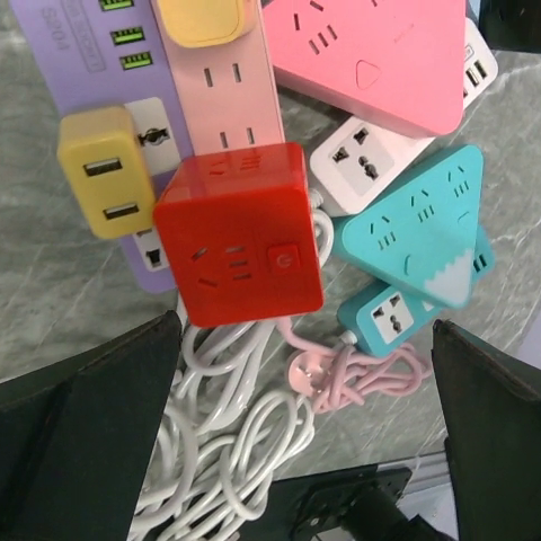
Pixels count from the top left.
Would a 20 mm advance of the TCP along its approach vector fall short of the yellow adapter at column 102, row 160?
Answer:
yes
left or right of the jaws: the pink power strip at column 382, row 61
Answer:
right
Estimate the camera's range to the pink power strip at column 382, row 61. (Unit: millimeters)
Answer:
239
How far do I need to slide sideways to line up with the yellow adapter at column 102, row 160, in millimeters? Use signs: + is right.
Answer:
-73
